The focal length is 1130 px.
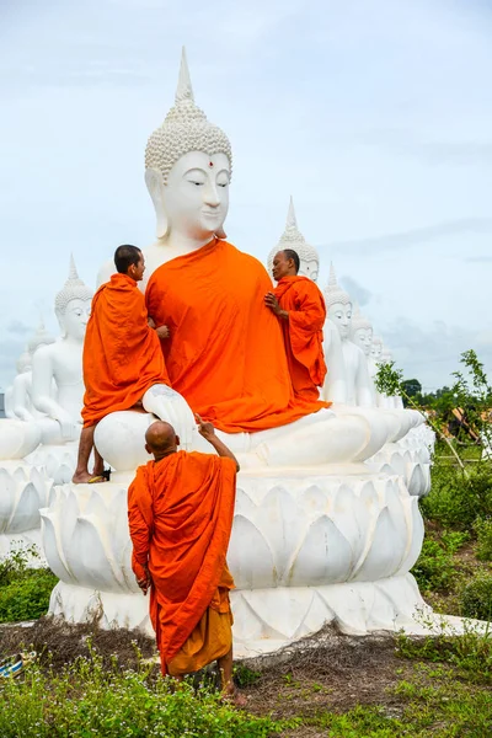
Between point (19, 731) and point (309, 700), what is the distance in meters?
1.61

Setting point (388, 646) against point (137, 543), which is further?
point (388, 646)

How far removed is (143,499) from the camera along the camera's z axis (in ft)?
16.6

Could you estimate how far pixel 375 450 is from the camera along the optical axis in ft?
22.9

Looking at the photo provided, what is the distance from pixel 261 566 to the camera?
6098 millimetres

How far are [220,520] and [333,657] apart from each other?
51.6 inches

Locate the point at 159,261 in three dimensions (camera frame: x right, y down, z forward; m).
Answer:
(-0.55, -0.68, 7.14)

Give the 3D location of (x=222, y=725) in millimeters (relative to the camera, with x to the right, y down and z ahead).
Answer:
(-92, 1362, 4328)

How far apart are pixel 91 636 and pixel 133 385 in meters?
1.42

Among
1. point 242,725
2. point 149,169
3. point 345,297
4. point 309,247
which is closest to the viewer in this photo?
point 242,725

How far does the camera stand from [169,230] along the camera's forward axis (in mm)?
7277

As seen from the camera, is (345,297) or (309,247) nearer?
(309,247)

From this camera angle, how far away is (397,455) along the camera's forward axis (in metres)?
12.5

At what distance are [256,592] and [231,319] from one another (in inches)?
66.8

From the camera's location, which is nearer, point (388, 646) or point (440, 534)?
point (388, 646)

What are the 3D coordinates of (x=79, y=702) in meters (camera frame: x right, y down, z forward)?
(-0.65, 1.30, 4.41)

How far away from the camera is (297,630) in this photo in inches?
241

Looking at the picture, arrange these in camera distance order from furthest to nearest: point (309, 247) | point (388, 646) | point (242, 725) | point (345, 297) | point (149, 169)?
1. point (345, 297)
2. point (309, 247)
3. point (149, 169)
4. point (388, 646)
5. point (242, 725)

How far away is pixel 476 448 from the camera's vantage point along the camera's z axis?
15.1 m

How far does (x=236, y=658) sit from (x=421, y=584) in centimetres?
325

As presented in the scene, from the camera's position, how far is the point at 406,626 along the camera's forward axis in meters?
6.48

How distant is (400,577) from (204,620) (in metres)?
2.08

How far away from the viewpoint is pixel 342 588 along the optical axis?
640 cm
